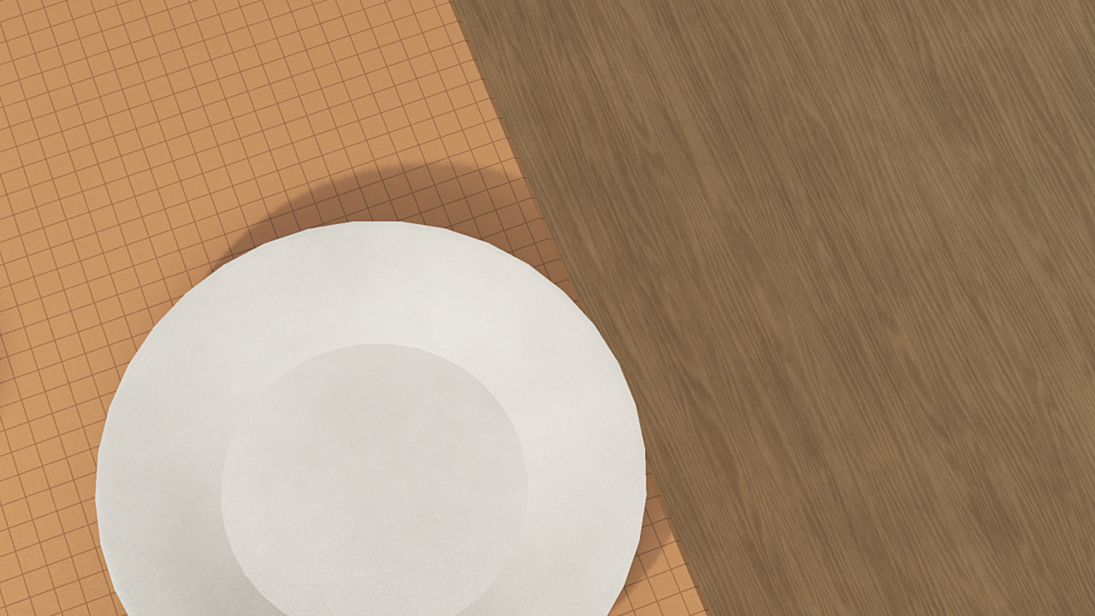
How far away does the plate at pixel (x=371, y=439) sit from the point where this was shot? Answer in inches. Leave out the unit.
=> 32.1
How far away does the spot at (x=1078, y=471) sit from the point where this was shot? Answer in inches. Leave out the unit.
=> 57.9
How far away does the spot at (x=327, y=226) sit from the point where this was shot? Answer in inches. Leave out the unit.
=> 32.5
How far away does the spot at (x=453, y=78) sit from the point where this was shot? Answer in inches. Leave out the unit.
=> 34.4
